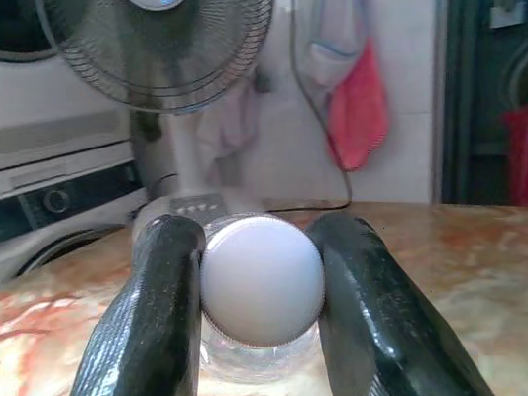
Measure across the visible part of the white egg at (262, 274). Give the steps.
True size ≈ 2.8 cm
Edges: (262, 216), (262, 346)
Apparent size = 346 - 216 = 130 px
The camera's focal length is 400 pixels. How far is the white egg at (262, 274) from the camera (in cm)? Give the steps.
Distance from the camera = focal length × true size / apparent size = 400 × 2.8 / 130 = 8.6 cm
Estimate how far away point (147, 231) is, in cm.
9.7
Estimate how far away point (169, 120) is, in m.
0.73
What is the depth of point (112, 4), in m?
0.58
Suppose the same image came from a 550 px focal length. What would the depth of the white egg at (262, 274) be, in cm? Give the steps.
Distance from the camera = focal length × true size / apparent size = 550 × 2.8 / 130 = 11.8 cm
